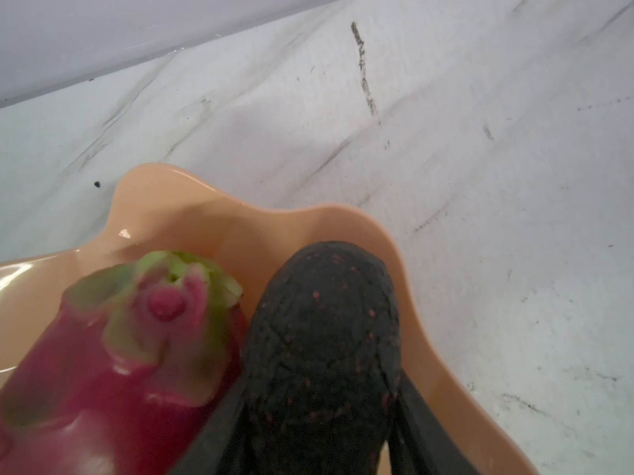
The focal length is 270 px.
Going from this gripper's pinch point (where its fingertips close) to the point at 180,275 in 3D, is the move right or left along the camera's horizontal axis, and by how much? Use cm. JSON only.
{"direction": "left", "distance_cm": 4.7}

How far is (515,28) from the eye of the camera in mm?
174

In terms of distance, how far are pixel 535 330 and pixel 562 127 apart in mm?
113

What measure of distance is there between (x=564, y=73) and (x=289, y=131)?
0.177m

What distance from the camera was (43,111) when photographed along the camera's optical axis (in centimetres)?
23.2

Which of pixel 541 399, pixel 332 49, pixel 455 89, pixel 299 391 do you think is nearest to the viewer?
pixel 299 391

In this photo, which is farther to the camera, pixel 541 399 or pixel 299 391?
pixel 541 399

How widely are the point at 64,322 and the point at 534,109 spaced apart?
0.811ft

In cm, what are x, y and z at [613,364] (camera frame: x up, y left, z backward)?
(-5.9, -14.8, -13.3)

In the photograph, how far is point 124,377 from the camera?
0.255 feet

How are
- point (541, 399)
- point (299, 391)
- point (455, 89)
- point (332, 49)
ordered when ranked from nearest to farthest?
point (299, 391), point (541, 399), point (455, 89), point (332, 49)

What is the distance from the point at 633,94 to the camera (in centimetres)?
15.4

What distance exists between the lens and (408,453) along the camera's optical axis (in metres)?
0.067

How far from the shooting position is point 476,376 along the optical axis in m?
0.142

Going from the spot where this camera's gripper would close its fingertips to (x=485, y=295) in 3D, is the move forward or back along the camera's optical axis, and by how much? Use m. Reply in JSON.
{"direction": "forward", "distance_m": 0.052}

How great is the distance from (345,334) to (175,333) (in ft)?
0.175

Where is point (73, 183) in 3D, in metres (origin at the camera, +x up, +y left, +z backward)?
(0.040, 0.192, -0.210)

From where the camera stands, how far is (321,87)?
0.189m

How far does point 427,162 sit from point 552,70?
9.5 cm

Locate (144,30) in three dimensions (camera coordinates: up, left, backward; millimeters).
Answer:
(164, 147, -224)

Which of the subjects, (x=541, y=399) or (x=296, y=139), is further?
(x=296, y=139)

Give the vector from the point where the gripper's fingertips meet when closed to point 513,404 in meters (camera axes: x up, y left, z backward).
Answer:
(-0.031, -0.100, -0.041)

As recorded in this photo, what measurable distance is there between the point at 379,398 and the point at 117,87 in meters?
0.286

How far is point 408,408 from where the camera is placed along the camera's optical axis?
0.075 metres

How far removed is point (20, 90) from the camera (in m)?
0.244

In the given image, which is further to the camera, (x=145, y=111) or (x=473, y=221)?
(x=145, y=111)

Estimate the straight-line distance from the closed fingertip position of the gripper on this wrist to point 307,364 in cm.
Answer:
3.6
